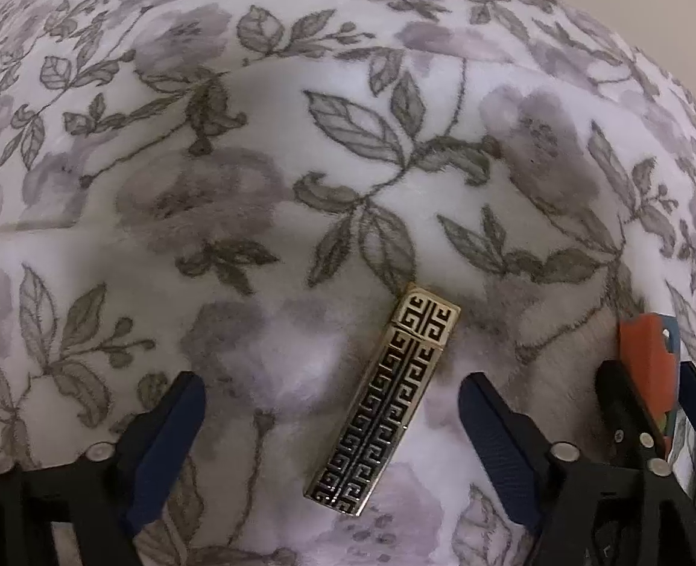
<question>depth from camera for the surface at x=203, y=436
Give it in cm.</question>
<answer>approximately 12.0 centimetres</answer>
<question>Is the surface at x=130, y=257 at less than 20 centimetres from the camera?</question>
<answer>yes</answer>
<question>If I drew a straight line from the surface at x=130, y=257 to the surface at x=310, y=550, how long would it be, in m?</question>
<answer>approximately 0.136 metres</answer>
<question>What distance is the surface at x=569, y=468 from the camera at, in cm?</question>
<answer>approximately 6.4 centimetres</answer>
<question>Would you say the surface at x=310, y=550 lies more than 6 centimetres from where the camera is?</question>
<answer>yes</answer>
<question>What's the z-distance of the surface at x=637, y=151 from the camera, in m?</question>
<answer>approximately 0.161 metres</answer>
